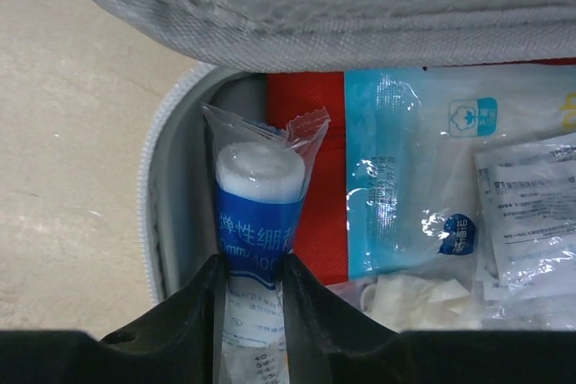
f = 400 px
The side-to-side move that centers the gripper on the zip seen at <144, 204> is 2.9 cm left.
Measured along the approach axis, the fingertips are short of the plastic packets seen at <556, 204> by 1.0 cm.
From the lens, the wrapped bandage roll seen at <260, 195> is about 12.5 cm away.
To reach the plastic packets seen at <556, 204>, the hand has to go right.
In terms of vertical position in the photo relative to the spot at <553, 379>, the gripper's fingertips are further up.
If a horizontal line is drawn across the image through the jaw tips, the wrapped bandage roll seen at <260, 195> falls above it.
